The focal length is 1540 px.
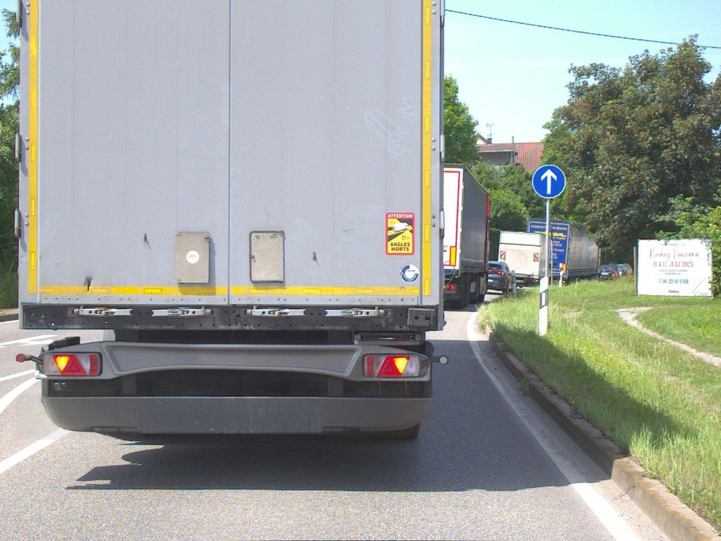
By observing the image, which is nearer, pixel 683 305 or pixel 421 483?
pixel 421 483

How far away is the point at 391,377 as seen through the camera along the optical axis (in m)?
9.26

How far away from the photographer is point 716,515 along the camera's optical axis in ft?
26.0

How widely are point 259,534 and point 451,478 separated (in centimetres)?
182

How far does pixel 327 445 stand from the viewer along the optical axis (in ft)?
38.3

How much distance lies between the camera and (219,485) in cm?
967

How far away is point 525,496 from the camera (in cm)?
935

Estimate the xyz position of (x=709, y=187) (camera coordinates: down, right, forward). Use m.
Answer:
(-2.77, 11.75, 52.01)

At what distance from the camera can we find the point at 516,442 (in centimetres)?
1199

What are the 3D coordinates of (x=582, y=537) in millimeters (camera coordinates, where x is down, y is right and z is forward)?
(1398, 1174, 8164)

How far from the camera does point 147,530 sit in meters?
8.26

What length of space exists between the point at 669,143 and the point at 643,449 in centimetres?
4492

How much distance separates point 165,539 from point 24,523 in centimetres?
79

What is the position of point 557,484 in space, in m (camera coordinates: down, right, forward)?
(1.36, 1.26, 9.87)

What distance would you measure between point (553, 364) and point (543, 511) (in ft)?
30.0

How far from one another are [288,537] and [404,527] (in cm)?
92

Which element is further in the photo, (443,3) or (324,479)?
(324,479)

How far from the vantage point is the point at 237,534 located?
839 cm

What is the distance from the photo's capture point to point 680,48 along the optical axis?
52.3 metres

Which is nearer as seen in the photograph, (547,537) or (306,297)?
(547,537)

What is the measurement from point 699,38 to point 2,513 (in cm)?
4800

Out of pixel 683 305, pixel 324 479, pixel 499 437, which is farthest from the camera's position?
pixel 683 305

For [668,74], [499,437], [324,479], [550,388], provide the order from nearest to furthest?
[324,479], [499,437], [550,388], [668,74]
